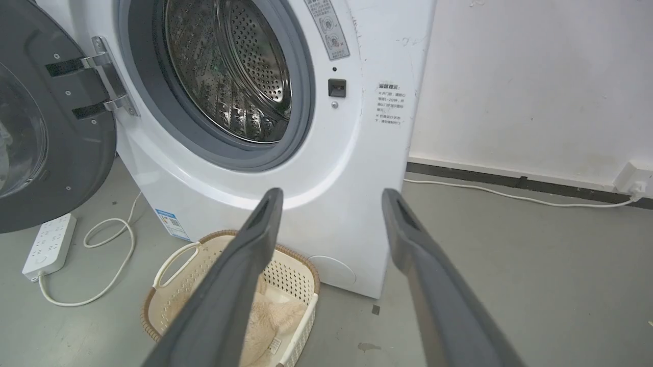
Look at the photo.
Measured from the camera, the closer of the white power strip seen at (49, 247) and the basket seen at (291, 270) is the basket.
In the real scene, the white power strip seen at (49, 247) and the basket seen at (291, 270) are separated by 76.1 centimetres, point to point.
From pixel (423, 272) to pixel (124, 123) it is 60.5 centimetres.
From the lens, pixel (382, 153) is about 32.4 centimetres away.
The distance separating pixel (239, 305) and pixel (557, 68) is roughly 89.0 centimetres.
The camera's distance to pixel (124, 123) comes out to 48.3 centimetres.
As the crow flies, pixel (396, 138) to pixel (382, 153) is 2.8 centimetres.
